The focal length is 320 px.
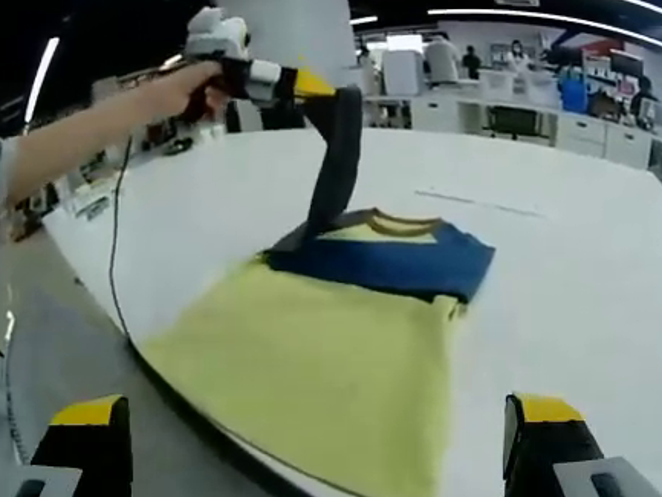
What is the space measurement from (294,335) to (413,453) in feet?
0.625

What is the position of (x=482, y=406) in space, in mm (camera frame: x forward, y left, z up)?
(246, -139, -141)

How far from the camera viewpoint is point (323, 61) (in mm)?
2879

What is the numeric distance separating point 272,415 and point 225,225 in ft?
1.513

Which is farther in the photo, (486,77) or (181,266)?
(486,77)

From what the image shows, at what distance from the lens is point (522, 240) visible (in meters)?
0.462

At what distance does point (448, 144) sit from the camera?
0.978 m

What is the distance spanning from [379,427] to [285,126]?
297.6 cm

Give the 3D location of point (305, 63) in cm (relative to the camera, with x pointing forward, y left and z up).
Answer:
(271.1, 22.8, 175.9)

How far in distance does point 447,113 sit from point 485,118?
897 mm

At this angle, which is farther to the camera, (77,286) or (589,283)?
(77,286)

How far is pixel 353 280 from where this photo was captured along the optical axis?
1.404ft

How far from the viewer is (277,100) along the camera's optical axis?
33.7cm

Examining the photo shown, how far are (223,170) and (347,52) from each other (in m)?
2.879

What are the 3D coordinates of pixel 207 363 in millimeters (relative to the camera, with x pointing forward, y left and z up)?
(333, 140, -130)

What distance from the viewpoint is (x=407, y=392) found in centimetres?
27.3

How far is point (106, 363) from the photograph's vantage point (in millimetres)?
350

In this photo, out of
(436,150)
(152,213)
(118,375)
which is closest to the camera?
(118,375)

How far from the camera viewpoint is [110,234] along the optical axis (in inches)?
29.06

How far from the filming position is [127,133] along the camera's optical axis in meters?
0.313

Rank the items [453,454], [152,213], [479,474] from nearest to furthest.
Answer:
[479,474]
[453,454]
[152,213]

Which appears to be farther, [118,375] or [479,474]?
[118,375]

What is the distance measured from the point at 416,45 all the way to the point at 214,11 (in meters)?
5.352
